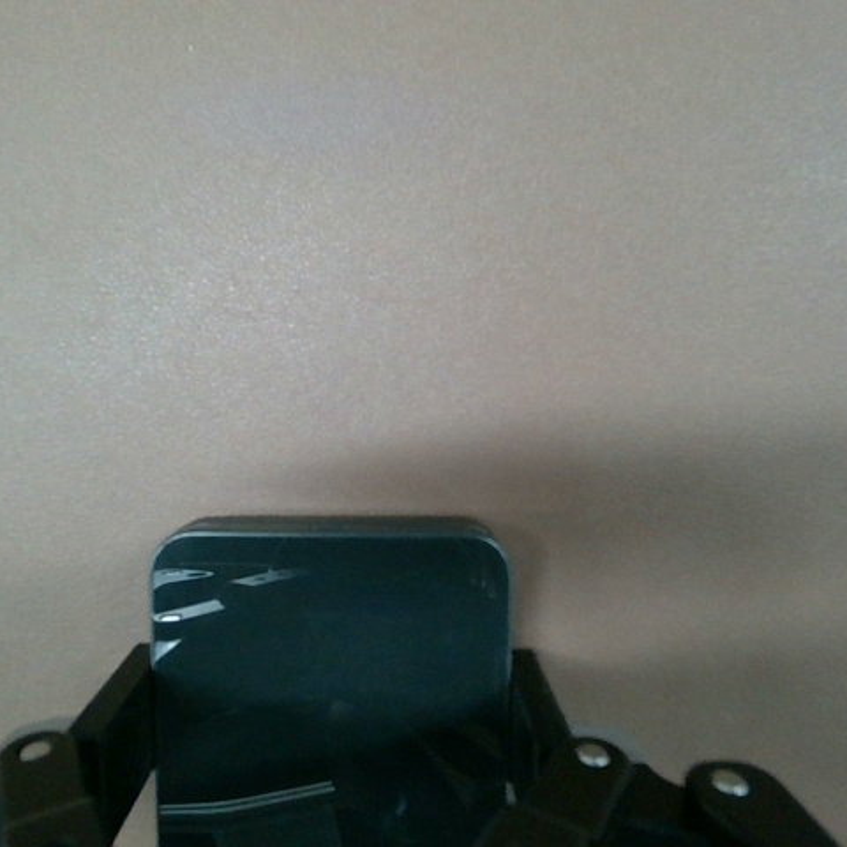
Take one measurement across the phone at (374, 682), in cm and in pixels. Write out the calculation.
Real size ≈ 6.9 cm
Opposite edges: (156, 682), (509, 682)
Size in pixels = 509 − 156 = 353 px
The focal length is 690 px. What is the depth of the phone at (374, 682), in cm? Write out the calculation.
Distance = focal length × real size / size in pixels = 690 × 6.9 / 353 = 13.5 cm
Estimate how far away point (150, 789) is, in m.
0.152
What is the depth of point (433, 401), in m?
0.149
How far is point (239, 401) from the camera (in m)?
0.153
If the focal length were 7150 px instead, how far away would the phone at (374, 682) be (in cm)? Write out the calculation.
Distance = focal length × real size / size in pixels = 7150 × 6.9 / 353 = 139.8 cm
